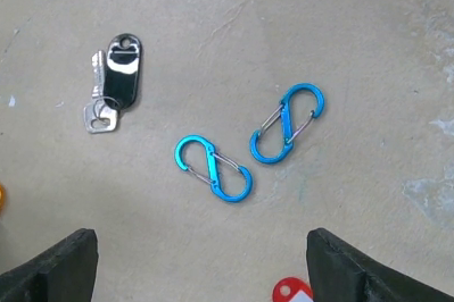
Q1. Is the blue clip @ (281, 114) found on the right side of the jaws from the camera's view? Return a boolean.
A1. True

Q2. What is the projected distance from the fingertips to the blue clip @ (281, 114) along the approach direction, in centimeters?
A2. 11.1 cm.

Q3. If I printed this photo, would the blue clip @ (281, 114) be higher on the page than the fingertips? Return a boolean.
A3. True.

